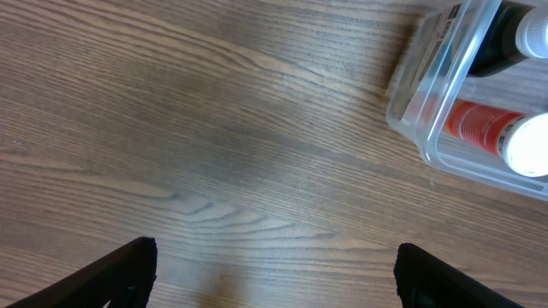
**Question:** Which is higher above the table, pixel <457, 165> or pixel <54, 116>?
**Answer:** It's pixel <457, 165>.

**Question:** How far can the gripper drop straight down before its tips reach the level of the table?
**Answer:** The drop is 19.1 cm.

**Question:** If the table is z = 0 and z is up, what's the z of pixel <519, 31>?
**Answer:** It's 10.0 cm up.

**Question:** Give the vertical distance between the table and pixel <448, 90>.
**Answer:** It's 9.5 cm up.

